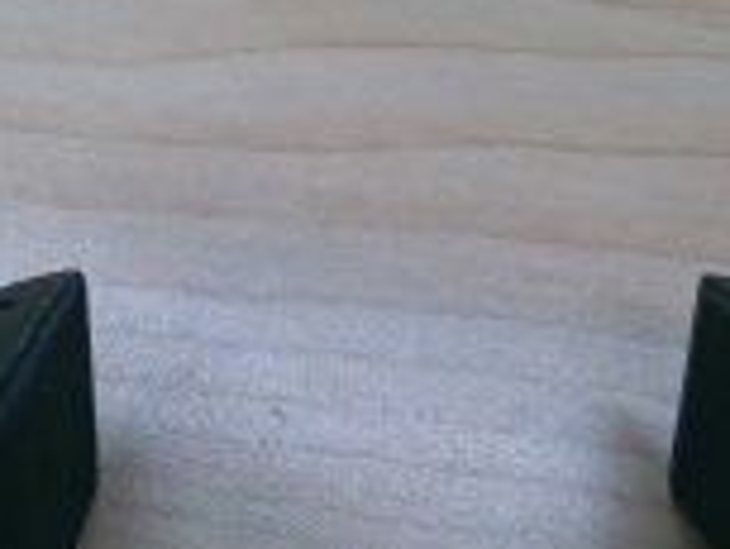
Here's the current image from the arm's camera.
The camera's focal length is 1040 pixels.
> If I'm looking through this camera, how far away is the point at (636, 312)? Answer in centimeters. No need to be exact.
Approx. 12 cm.
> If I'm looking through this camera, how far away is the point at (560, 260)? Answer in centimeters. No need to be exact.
Approx. 12 cm.
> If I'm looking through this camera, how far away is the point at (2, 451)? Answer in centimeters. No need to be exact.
Approx. 7 cm.
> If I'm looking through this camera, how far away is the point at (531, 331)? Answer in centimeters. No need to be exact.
Approx. 12 cm.
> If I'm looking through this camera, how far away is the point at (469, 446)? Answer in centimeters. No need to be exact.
Approx. 11 cm.
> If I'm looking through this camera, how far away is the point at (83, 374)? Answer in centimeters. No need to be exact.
Approx. 9 cm.
